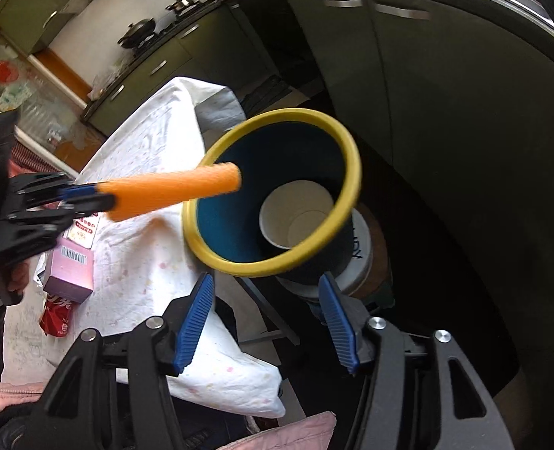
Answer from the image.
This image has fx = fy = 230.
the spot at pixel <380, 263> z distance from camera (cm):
47.6
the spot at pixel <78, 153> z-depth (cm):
101.8
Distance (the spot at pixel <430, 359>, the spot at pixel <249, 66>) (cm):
180.2
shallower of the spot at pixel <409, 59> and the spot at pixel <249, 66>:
spot at pixel <409, 59>
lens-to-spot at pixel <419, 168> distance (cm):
62.5
